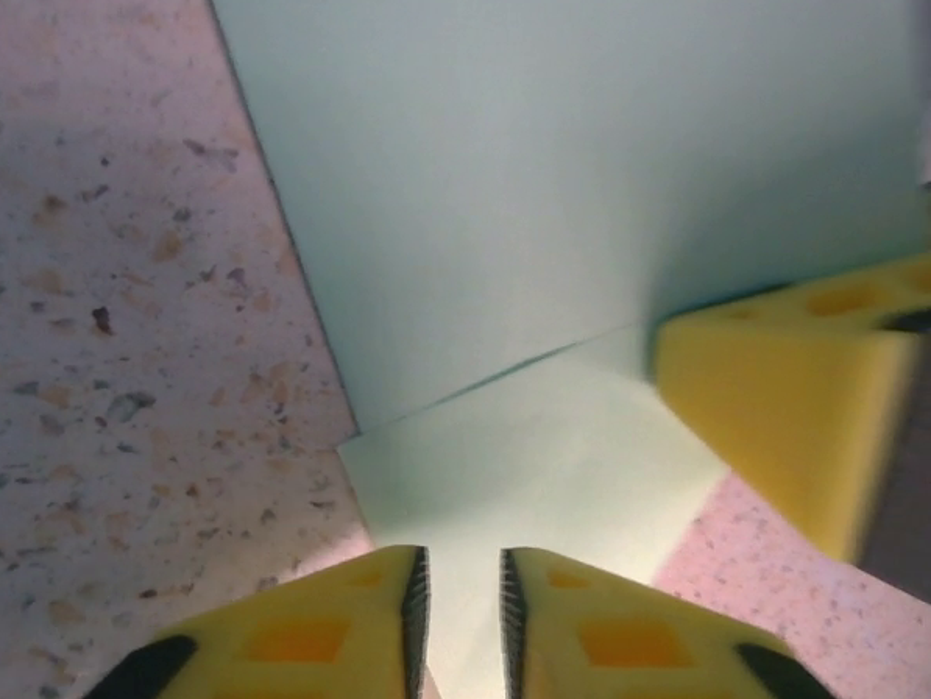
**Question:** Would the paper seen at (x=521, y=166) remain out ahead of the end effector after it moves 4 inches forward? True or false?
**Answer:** False

